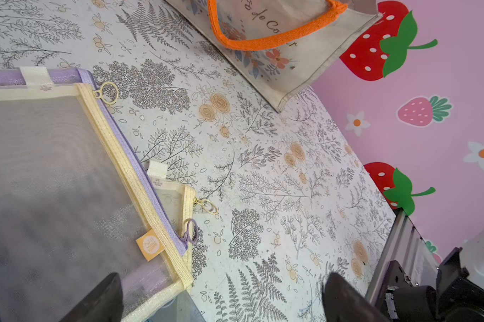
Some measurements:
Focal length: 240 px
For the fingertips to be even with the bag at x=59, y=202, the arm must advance 4 in.
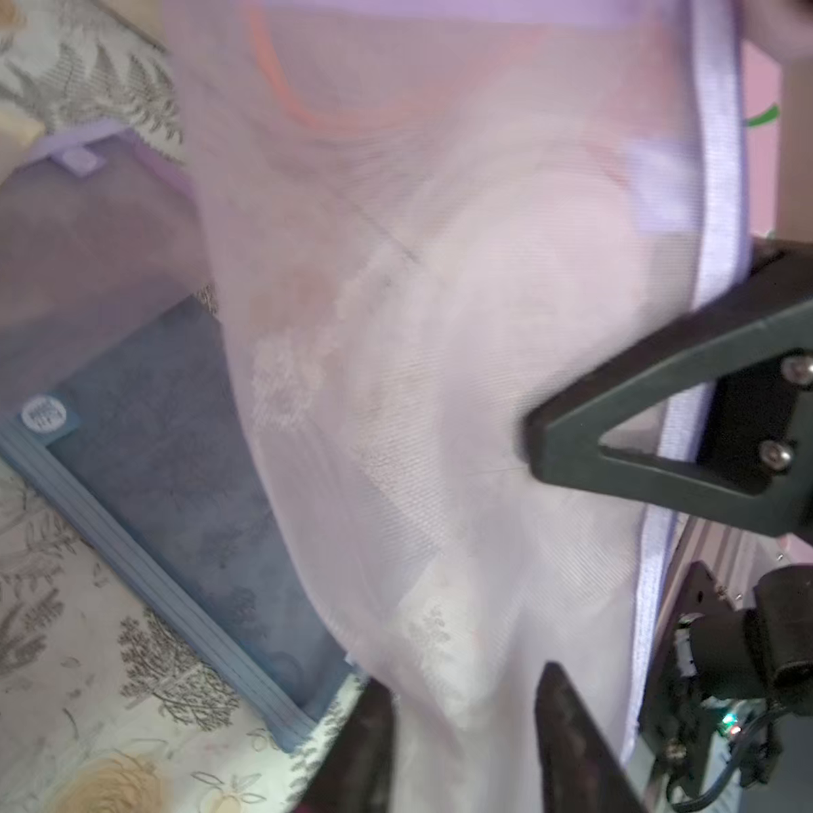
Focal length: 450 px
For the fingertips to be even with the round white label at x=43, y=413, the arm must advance 5 in.
